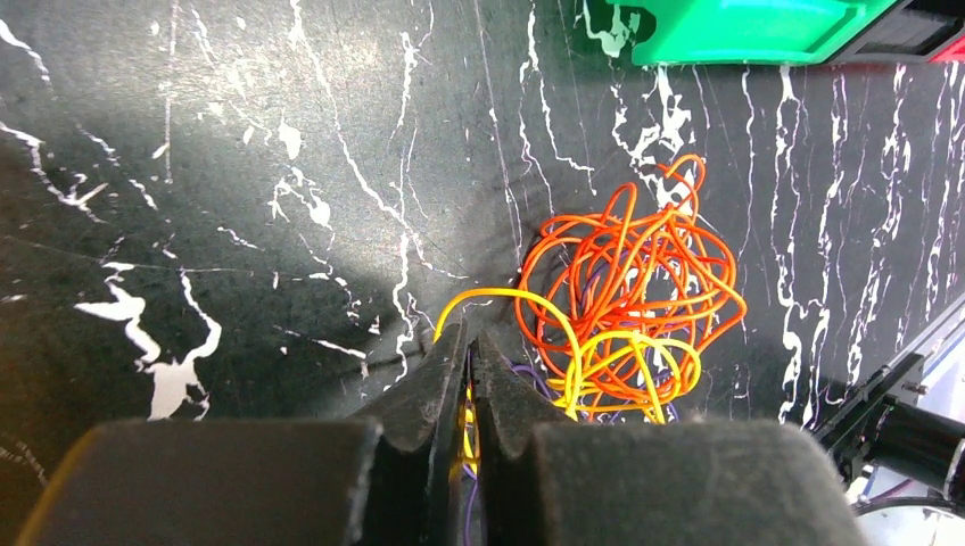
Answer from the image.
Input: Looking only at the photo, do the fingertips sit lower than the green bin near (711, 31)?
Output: Yes.
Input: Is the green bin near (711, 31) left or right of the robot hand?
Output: It's right for the green bin near (711, 31).
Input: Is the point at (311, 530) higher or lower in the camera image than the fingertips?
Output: In the camera image, the point at (311, 530) appears lower than the fingertips.
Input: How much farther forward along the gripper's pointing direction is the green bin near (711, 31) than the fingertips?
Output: 86mm ahead.
